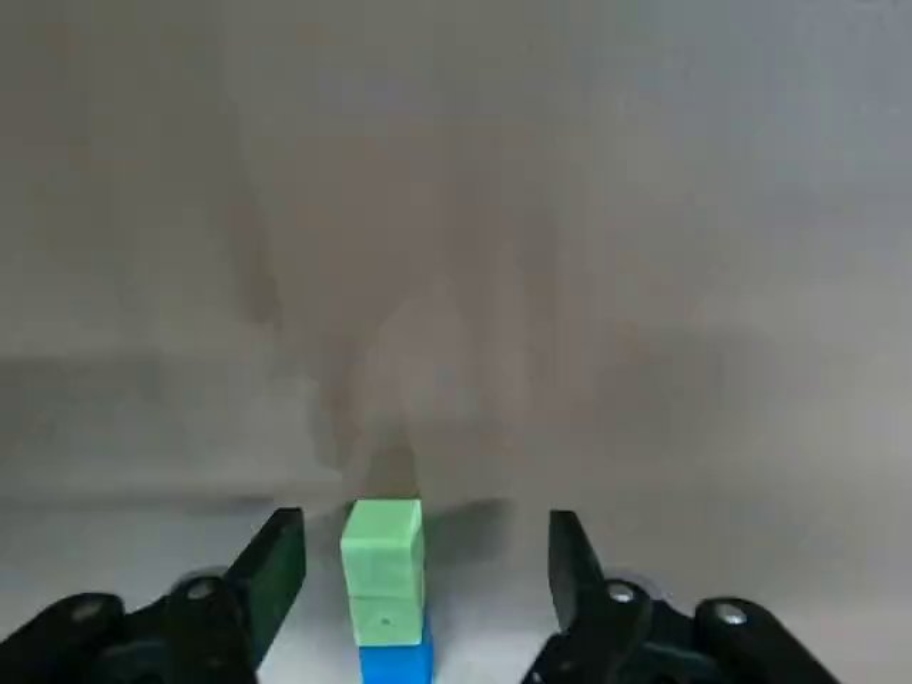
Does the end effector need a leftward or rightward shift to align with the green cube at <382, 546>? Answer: Left.
